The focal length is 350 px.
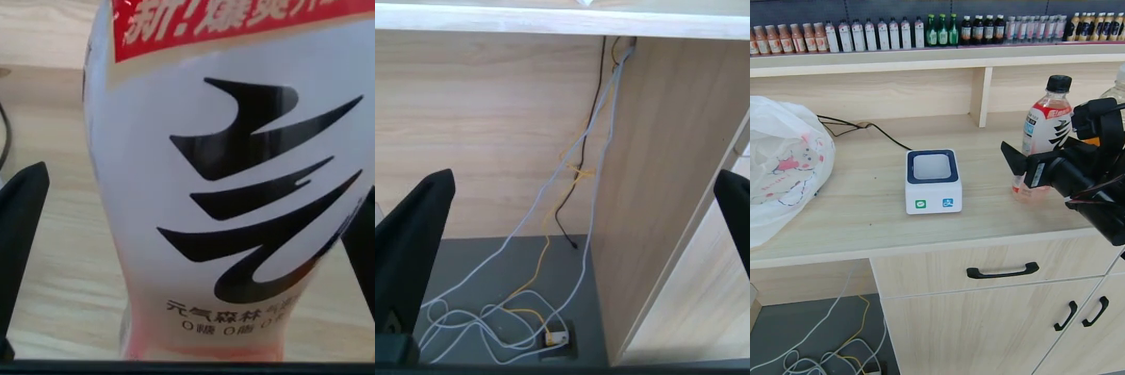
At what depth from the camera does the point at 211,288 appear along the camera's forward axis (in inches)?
2.80

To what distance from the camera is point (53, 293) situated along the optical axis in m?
0.20

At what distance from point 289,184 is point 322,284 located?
17.9cm

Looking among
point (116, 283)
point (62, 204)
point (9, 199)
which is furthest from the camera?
point (62, 204)

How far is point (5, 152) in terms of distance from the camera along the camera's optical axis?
315 mm

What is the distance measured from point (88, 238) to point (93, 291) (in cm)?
4.4

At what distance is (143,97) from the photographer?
5.3 cm

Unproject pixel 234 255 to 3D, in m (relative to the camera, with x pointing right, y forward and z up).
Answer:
(0.009, 0.066, -0.013)

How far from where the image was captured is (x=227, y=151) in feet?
0.18

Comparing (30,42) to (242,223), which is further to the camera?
(30,42)

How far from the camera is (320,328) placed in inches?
7.68

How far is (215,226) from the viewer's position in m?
0.06

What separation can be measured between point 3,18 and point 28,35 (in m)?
0.04

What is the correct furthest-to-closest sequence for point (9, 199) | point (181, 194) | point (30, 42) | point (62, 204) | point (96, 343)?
point (30, 42) → point (62, 204) → point (96, 343) → point (9, 199) → point (181, 194)

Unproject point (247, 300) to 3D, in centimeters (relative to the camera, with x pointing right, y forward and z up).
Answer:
(1.3, 7.4, -2.4)

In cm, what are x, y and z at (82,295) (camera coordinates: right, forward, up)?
(-6.2, 20.0, -6.4)

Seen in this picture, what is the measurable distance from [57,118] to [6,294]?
32.5cm

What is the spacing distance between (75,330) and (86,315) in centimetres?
1.1

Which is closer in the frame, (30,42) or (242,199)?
(242,199)

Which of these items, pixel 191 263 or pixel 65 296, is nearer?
pixel 191 263

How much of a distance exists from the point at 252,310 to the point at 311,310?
14.4 cm

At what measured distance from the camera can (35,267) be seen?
215mm

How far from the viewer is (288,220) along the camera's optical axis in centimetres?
6.4
